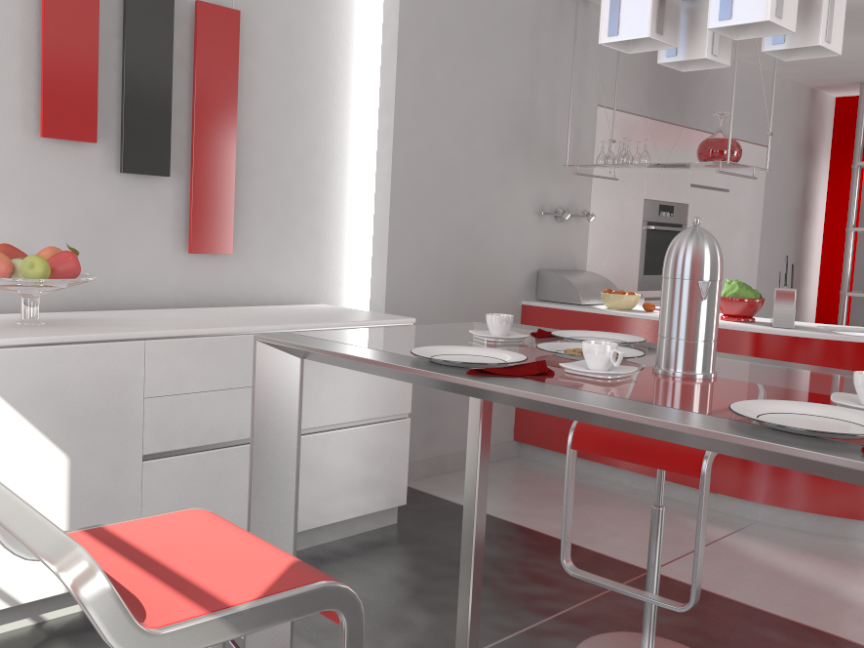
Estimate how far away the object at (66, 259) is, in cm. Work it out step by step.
Edges: (68, 244), (68, 278)
Physical size ≈ 11.0 cm
Apparent size = 278 - 244 = 34 px
Focal length ≈ 860 px
Distance from the camera = focal length × physical size / apparent size = 860 × 11.0 / 34 = 278.2 cm
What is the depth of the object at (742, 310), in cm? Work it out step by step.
Edges: (720, 305), (762, 306)
Physical size ≈ 20.4 cm
Apparent size = √((762 - 720)² + (306 - 305)²) = 42 px
Distance from the camera = focal length × physical size / apparent size = 860 × 20.4 / 42 = 417.7 cm
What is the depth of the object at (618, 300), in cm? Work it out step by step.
Edges: (601, 297), (640, 299)
Physical size ≈ 20.6 cm
Apparent size = √((640 - 601)² + (299 - 297)²) = 39 px
Distance from the camera = focal length × physical size / apparent size = 860 × 20.6 / 39 = 454.3 cm
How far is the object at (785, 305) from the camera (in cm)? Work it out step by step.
Edges: (786, 287), (782, 328)
Physical size ≈ 18.8 cm
Apparent size = √((786 - 782)² + (328 - 287)²) = 41 px
Distance from the camera = focal length × physical size / apparent size = 860 × 18.8 / 41 = 394.3 cm
